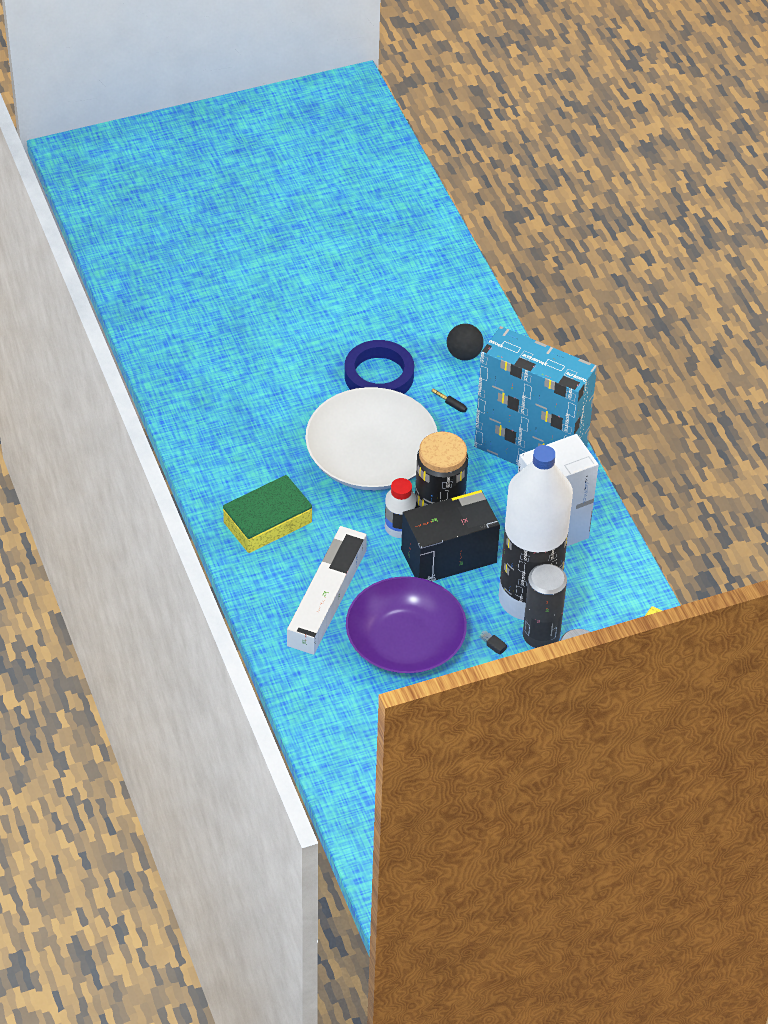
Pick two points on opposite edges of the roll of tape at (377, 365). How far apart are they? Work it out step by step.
Real size ≈ 10.4 cm
Edges: (345, 363), (413, 368)
Size in pixels = √((413 - 345)² + (368 - 363)²) = 68 px
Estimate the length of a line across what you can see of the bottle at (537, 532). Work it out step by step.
Real size ≈ 8.5 cm
Edges: (505, 529), (567, 535)
Size in pixels = √((567 - 505)² + (535 - 529)²) = 62 px
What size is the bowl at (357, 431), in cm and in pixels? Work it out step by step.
Real size ≈ 16.5 cm
Edges: (315, 412), (416, 459)
Size in pixels = √((416 - 315)² + (459 - 412)²) = 111 px
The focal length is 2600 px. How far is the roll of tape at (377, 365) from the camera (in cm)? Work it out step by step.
Distance from the camera = focal length × real size / size in pixels = 2600 × 10.4 / 68 = 397.6 cm
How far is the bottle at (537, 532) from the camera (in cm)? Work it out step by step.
Distance from the camera = focal length × real size / size in pixels = 2600 × 8.5 / 62 = 356.5 cm
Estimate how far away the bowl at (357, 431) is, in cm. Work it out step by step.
Distance from the camera = focal length × real size / size in pixels = 2600 × 16.5 / 111 = 386.5 cm
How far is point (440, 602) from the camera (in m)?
3.679
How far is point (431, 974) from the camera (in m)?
3.366
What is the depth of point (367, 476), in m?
3.846
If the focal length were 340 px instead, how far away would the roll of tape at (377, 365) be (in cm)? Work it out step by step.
Distance from the camera = focal length × real size / size in pixels = 340 × 10.4 / 68 = 52.0 cm
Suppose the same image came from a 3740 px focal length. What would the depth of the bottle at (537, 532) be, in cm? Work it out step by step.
Distance from the camera = focal length × real size / size in pixels = 3740 × 8.5 / 62 = 512.7 cm
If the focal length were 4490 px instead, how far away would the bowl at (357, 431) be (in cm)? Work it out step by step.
Distance from the camera = focal length × real size / size in pixels = 4490 × 16.5 / 111 = 667.4 cm
